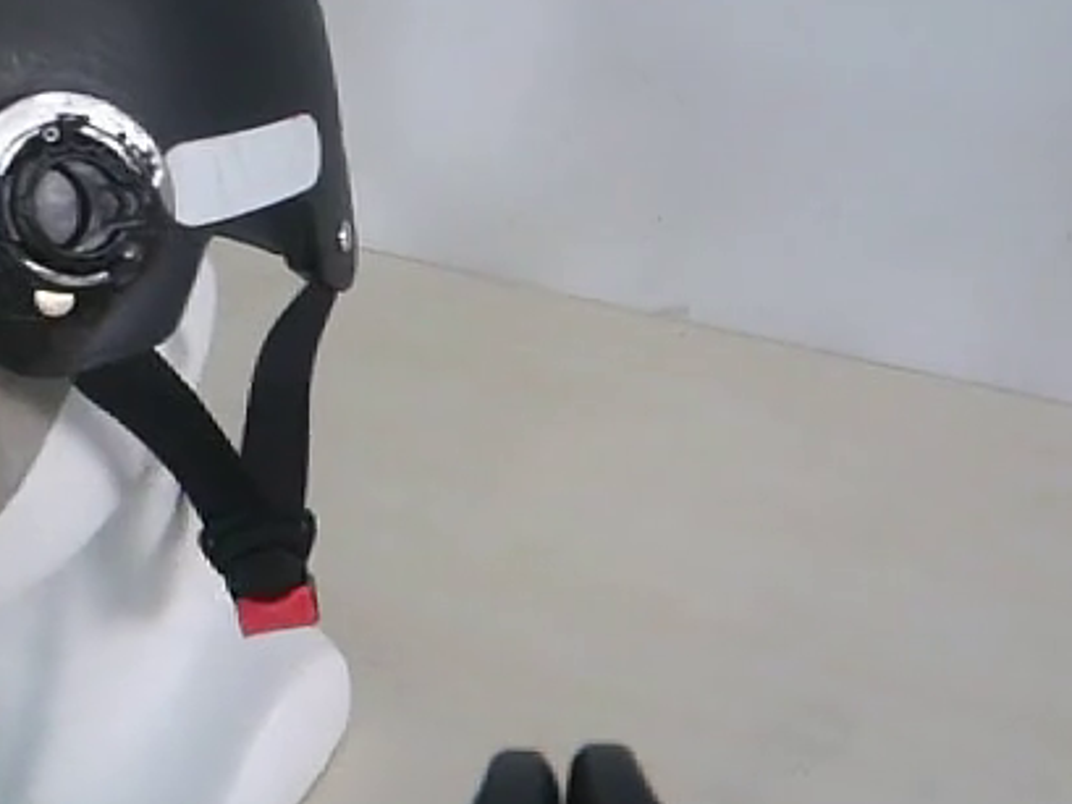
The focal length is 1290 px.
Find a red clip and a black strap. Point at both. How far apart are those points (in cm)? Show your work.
Red clip: at (279, 611), depth ≈ 38.6 cm
Black strap: at (273, 433), depth ≈ 37.4 cm
Gap across the image ≈ 5.3 cm
Depth gap = 38.6 - 37.4 = 1.2 cm
Total distance = sqrt(gap across the image^2 + depth gap^2) = sqrt(5.3^2 + 1.2^2) = 5.4 cm
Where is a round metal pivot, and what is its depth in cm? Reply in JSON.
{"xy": [56, 197], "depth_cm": 28.3}
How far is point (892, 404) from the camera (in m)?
0.754
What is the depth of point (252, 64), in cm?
33.2
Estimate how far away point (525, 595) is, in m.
0.633
